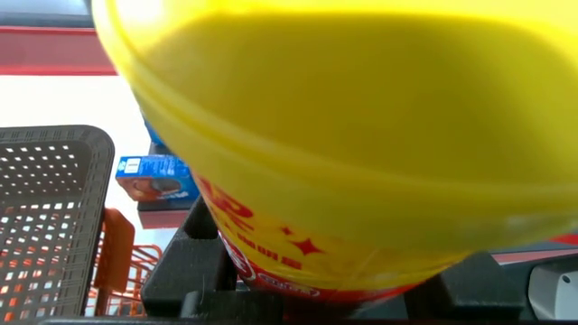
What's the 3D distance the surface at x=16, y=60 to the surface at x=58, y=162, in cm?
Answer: approximately 9.3 centimetres
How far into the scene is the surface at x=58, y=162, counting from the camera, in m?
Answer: approximately 0.248 metres
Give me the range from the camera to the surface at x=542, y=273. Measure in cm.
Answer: approximately 31.2 centimetres
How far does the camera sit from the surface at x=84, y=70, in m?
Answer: approximately 0.252 metres
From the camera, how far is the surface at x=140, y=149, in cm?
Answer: approximately 63.3 centimetres
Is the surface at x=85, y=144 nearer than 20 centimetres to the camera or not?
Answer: no
